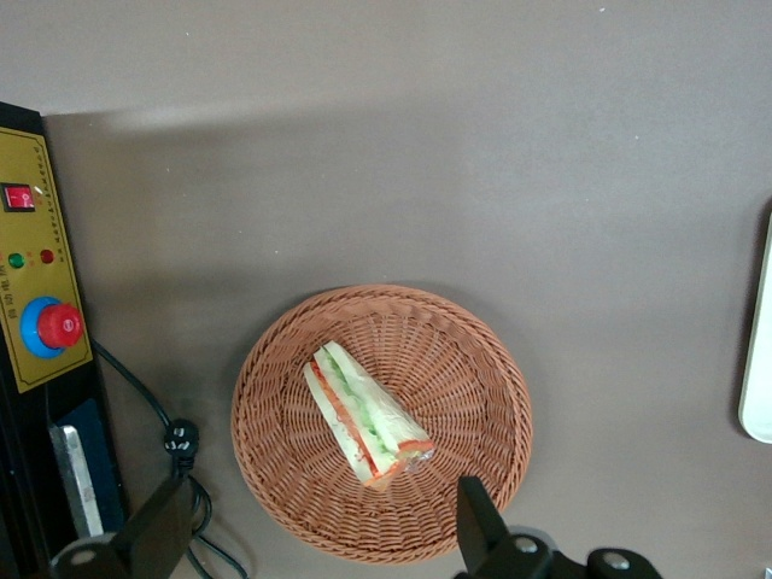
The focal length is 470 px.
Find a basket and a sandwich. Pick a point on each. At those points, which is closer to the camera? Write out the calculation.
Basket: pixel (483, 363), depth ≈ 46.0 cm
Sandwich: pixel (364, 416), depth ≈ 40.8 cm
Compare the depths: 40.8 < 46.0
Answer: sandwich
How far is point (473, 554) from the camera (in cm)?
12.7
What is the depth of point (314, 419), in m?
0.497
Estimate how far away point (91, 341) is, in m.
0.501
